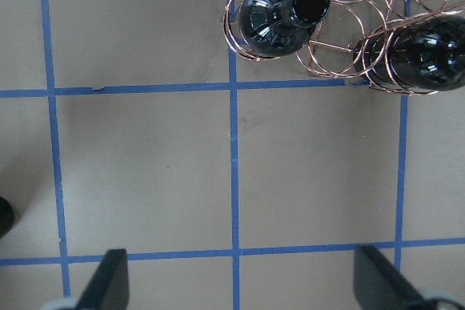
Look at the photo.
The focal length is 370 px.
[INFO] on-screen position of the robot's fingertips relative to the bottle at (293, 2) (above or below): below
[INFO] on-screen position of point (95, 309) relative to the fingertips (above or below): below
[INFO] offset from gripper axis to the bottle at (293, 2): 0.044 meters to the right, 0.125 meters up
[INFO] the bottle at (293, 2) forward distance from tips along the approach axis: 0.106 meters
